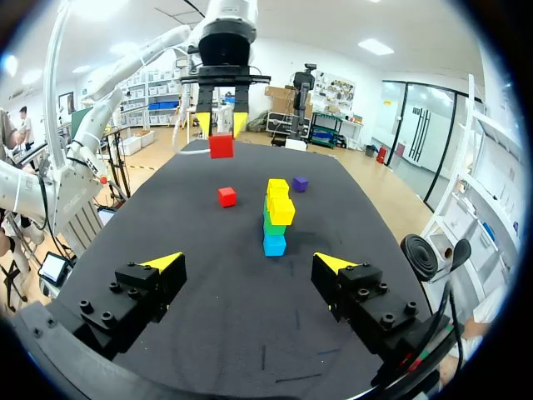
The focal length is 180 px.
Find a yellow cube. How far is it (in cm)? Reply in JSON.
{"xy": [281, 212], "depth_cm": 25.3}
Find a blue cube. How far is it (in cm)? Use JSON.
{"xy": [275, 245], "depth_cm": 27.2}
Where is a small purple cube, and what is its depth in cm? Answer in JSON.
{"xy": [301, 183], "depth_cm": 46.0}
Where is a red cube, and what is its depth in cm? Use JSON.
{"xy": [221, 143], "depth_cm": 22.2}
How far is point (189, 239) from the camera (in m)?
0.291
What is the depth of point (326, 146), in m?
3.818
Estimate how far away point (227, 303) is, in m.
0.203
